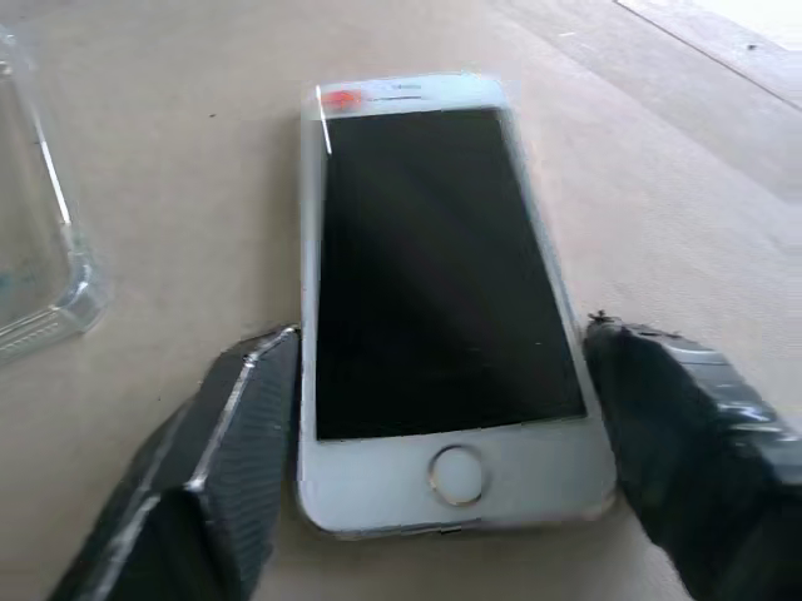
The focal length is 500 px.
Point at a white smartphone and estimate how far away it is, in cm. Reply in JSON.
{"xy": [453, 418], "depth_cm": 8.9}
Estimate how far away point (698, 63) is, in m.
0.156
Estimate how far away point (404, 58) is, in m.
0.154
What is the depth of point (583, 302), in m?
0.109
